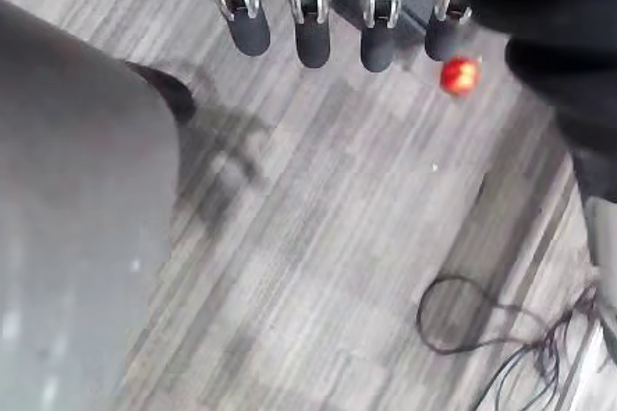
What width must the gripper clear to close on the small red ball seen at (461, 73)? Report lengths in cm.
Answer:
6.7
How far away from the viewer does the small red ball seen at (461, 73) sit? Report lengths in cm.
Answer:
73.6
